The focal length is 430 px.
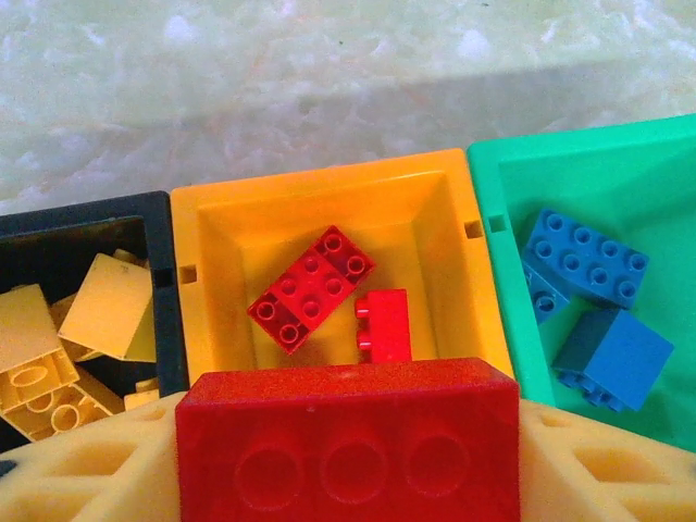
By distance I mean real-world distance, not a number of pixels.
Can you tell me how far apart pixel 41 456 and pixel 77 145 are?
0.24m

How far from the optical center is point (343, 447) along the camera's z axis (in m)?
0.07

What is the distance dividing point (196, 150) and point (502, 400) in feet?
0.76

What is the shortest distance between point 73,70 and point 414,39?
21.0cm

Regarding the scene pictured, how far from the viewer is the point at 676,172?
0.665 ft

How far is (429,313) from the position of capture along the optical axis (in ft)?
0.78

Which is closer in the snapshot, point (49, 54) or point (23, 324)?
point (23, 324)

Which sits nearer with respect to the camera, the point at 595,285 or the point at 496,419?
the point at 496,419

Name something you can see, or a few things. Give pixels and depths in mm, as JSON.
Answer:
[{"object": "red lego", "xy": [348, 440], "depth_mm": 70}, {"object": "orange bin", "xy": [326, 190], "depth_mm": 170}, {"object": "green bin", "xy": [489, 196], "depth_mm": 171}, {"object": "black bin", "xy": [161, 239], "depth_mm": 164}]

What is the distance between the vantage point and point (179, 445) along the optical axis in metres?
0.07

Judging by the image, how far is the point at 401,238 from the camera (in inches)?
9.55

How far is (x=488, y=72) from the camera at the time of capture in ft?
0.87

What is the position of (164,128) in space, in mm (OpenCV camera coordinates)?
(-109, -78, 252)

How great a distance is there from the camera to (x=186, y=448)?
0.07 m

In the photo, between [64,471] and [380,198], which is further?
[380,198]

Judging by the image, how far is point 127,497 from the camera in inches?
2.38

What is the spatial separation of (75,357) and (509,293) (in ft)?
0.65

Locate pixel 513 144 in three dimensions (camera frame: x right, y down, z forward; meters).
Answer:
(0.068, -0.048, 0.174)
